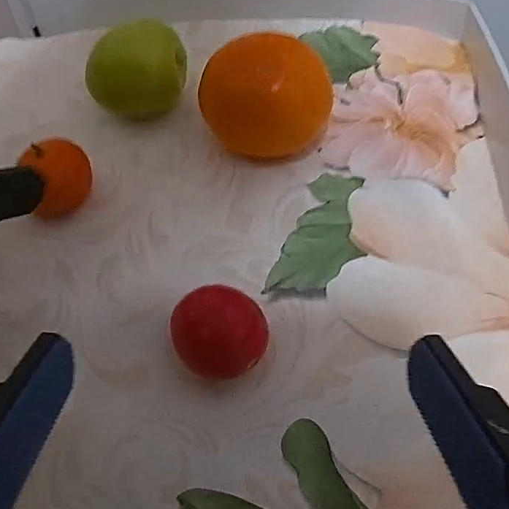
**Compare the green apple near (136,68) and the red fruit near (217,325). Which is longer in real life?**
green apple

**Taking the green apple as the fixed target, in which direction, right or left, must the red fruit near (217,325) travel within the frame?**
left

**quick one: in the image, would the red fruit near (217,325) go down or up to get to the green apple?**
up

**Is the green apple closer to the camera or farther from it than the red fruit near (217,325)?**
farther

